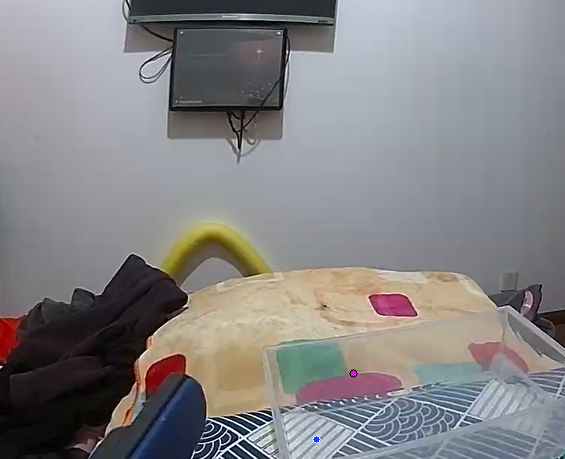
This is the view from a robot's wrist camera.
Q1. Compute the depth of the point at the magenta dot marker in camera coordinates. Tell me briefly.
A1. The point at the magenta dot marker sits about 0.42 metres away.

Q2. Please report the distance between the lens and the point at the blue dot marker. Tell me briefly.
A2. 0.38 metres.

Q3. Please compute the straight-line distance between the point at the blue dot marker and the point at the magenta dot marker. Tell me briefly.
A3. My estimate is 0.08 metres.

